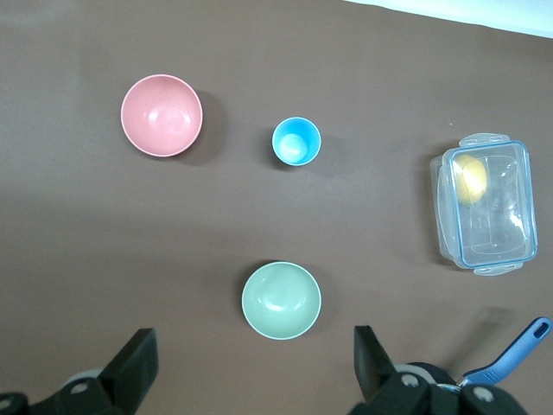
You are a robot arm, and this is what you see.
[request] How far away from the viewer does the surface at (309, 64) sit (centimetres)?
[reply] Roughly 60.2 cm from the viewpoint.
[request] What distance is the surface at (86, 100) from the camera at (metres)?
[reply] Close to 0.599 m.
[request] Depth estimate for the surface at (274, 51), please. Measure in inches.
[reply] The depth is 23.6 in.
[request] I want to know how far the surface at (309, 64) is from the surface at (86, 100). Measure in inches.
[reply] My estimate is 16.1 in.
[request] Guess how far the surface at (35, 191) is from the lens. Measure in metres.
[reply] It's roughly 0.604 m from the lens.
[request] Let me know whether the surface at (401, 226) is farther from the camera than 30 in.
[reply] No
